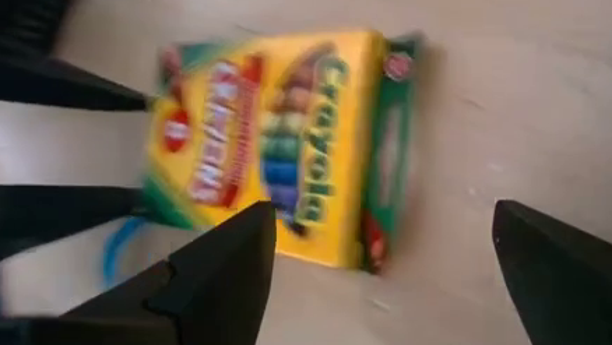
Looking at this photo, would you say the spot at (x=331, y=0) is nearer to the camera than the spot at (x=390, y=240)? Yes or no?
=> No.
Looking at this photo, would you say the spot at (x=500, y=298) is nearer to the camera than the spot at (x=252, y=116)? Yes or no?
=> Yes.
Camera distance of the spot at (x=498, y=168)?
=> 4.6 inches.
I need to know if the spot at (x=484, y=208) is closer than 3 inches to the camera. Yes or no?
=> No.
